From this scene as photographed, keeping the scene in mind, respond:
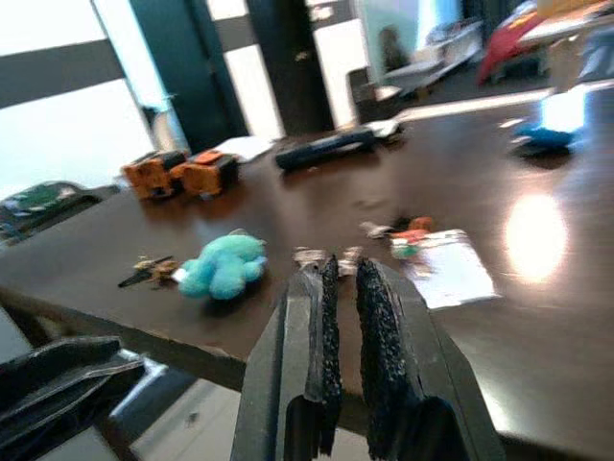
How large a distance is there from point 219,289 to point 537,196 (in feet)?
1.085

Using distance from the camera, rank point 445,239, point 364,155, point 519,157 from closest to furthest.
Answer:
point 445,239 → point 519,157 → point 364,155

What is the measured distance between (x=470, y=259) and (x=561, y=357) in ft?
0.366

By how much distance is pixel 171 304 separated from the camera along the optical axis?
1.328 ft

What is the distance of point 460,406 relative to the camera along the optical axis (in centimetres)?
6.5

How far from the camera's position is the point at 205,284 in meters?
0.384

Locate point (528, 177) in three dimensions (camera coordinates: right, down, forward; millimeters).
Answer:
(250, -52, 437)

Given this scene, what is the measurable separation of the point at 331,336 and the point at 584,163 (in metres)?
0.472

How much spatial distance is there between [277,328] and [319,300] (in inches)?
0.45

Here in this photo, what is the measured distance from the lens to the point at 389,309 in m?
0.084

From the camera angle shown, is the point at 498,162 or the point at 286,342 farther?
the point at 498,162

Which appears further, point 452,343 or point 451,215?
point 451,215

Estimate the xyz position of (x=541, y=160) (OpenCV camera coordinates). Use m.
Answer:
(0.282, -0.075, 0.465)

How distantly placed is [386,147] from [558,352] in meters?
0.552

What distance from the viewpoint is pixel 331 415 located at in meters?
0.068

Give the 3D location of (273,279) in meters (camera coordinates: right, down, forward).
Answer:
(-0.033, 0.055, 0.391)

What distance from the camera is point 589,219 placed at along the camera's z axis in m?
0.338

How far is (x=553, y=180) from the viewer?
1.364 ft

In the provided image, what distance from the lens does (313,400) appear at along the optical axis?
0.065 metres

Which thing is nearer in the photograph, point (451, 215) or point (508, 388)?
point (508, 388)

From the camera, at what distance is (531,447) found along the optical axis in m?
0.195

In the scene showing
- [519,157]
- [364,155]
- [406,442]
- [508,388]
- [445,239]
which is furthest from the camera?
[364,155]

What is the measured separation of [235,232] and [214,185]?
9.88 inches
